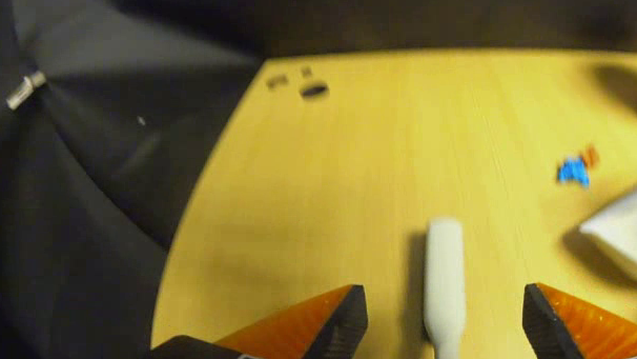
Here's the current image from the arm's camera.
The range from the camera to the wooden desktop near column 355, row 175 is 43.0 centimetres.
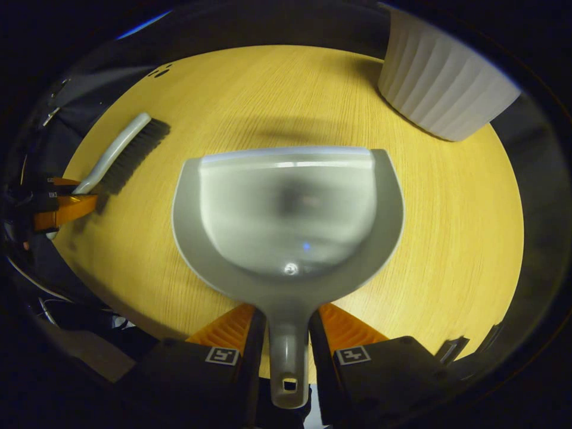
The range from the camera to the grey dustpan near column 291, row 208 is 16.6 centimetres.
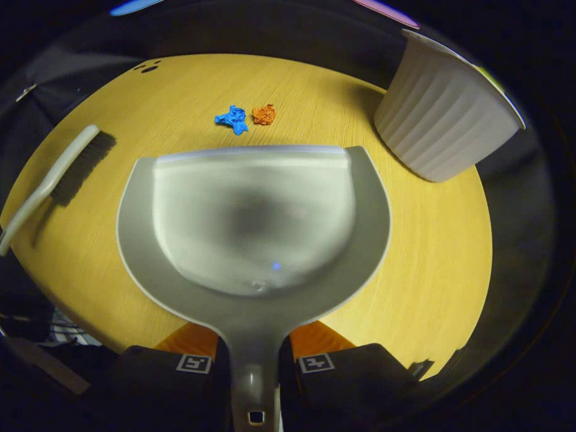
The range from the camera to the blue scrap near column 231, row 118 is 22.9 centimetres.
